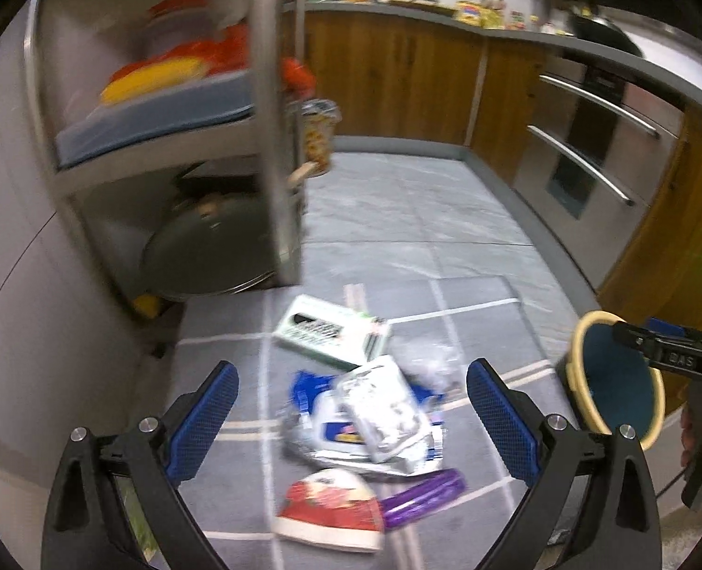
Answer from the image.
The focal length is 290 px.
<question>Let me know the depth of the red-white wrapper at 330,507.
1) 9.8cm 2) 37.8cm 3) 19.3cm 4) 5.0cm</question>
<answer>3</answer>
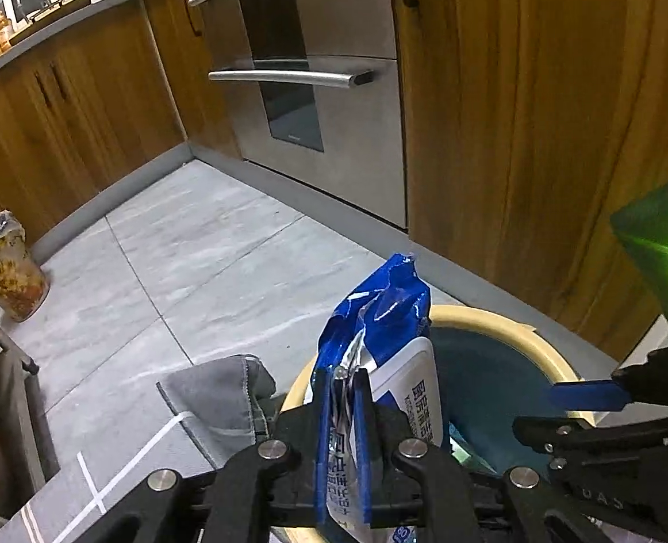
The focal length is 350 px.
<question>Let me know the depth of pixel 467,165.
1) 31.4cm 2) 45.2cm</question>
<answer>2</answer>
